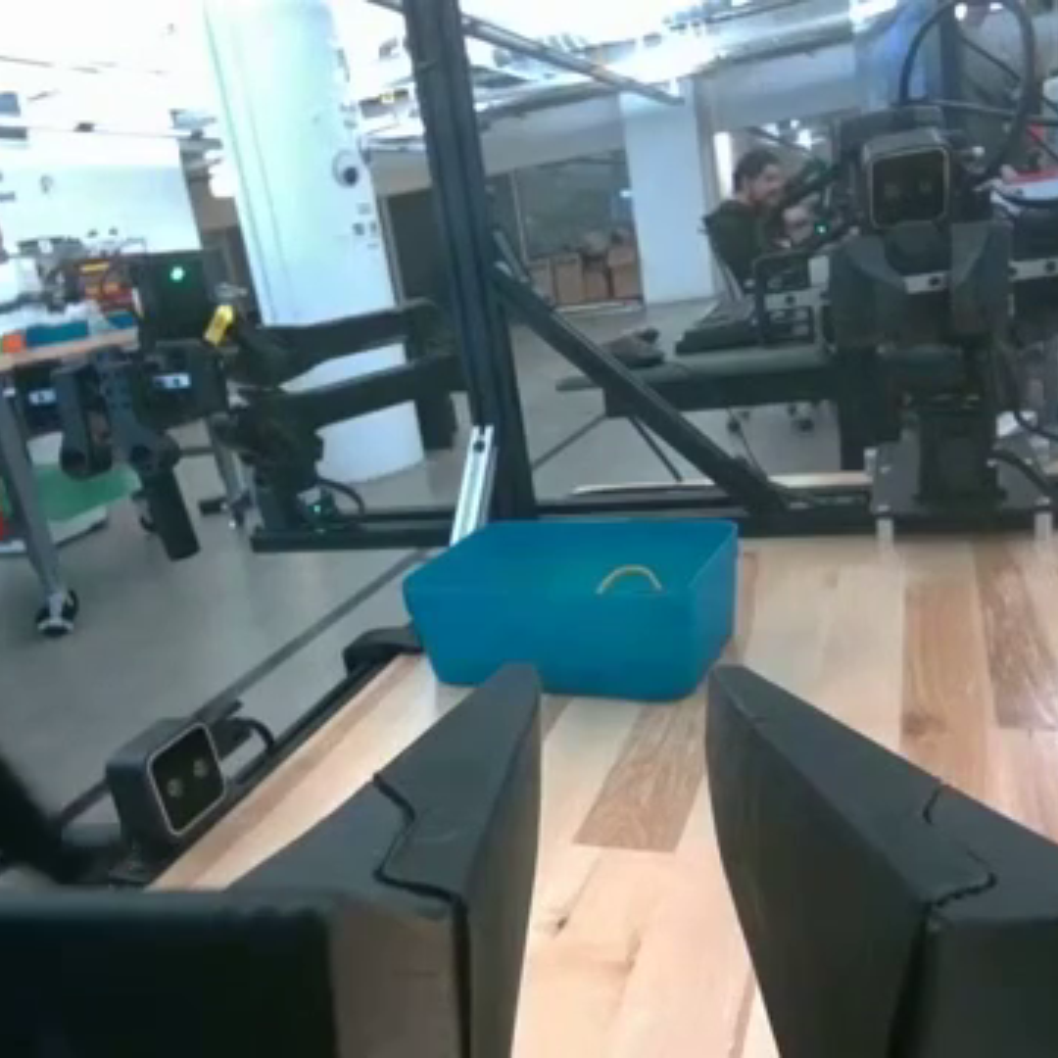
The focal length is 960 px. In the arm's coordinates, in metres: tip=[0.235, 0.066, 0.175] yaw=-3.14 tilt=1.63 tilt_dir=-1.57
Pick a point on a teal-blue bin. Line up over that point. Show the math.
Teal-blue bin: pixel (515, 601)
Going straight down, the gripper lands: below the image
Gap right in the image ≈ -0.040 m
Gap up in the image ≈ 0.400 m
Image right, in the arm's axes = (cos(yaw), sin(yaw)) = (cos(-3.14), sin(-3.14)) = (-1.000, -0.002)
Image up, in the arm's axes = (-sin(yaw), cos(yaw)) = (0.002, -1.000)
Move = gap right * image right + gap up * image up = -0.040 * (-1.000, -0.002) + 0.400 * (0.002, -1.000) = (0.041, -0.400) m
Target = tip + move = (0.235, 0.066) + (0.041, -0.400) = (0.276, -0.334) m
Length of the move = sqrt(0.041^2 + (-0.400)^2) = 0.402 m
Already lined up (within 0.02 m)? 0.402 >= 0.02, so no
